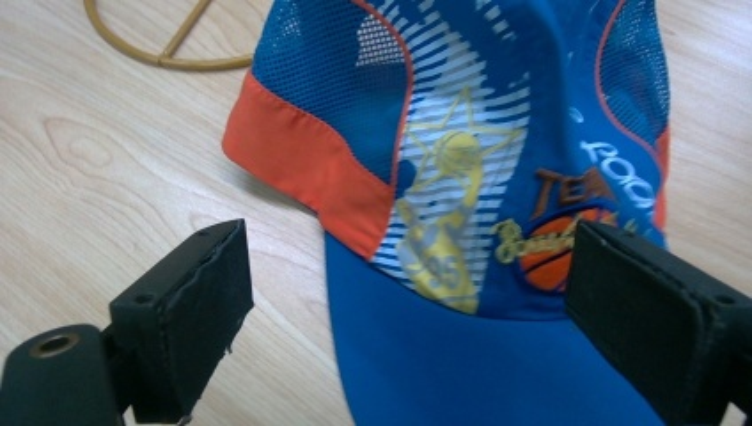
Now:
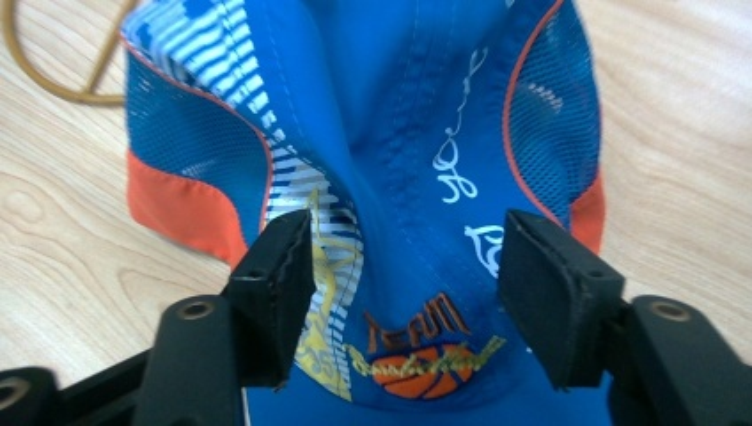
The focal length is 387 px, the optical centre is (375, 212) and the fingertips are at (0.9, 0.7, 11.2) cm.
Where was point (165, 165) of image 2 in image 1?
[284, 92]
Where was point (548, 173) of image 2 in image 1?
[632, 115]
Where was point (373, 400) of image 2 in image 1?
[503, 302]
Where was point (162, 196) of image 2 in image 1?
[268, 126]
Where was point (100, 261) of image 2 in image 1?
[169, 206]
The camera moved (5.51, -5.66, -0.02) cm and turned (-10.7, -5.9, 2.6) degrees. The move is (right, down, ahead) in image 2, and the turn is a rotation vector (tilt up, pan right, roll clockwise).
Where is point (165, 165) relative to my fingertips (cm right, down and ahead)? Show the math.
In image 1: (284, 92)
Lens distortion: small
Without the rotation = (284, 92) rotated by (10.7, 5.9, -2.6) degrees = (313, 14)
Shift in y = 14 − 165 = -151 px
Pixels from centre = 14 − 212 = -198 px
Depth = (focal length × move down − pixels from centre × move ahead) / shift = (387 × (-5.66) − (-198) × (-0.02)) / (-151) = (-2190.42 − 3.96) / (-151) = -2194.38 / (-151) = 14.5 cm
Right of the camera = (x − centre x) × depth / focal length = (165 − 375) × 14.5 / 387 = -7.9 cm
Down from the camera = (y − centre y) × depth / focal length = (165 − 212) × 14.5 / 387 = -1.8 cm
From the fingertips = (right, down, depth) − fingertips = (-7.9, -1.8, 14.5) − (0.9, 0.7, 11.2) = (-8.8, -2.5, 3.3) cm
Between the fingers? no
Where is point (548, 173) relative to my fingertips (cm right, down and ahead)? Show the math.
In image 1: (632, 115)
Lens distortion: small
Without the rotation = (632, 115) rotated by (10.7, 5.9, -2.6) degrees = (710, 6)
Shift in y = 6 − 173 = -167 px
Pixels from centre = 6 − 212 = -206 px
Depth = (focal length × move down − pixels from centre × move ahead) / shift = (387 × (-5.66) − (-206) × (-0.02)) / (-167) = (-2190.42 − 4.12) / (-167) = -2194.54 / (-167) = 13.1 cm
Right of the camera = (x − centre x) × depth / focal length = (548 − 375) × 13.1 / 387 = 5.9 cm
Down from the camera = (y − centre y) × depth / focal length = (173 − 212) × 13.1 / 387 = -1.3 cm
From the fingertips = (right, down, depth) − fingertips = (5.9, -1.3, 13.1) − (0.9, 0.7, 11.2) = (5.0, -2.0, 1.9) cm
Between the fingers? no
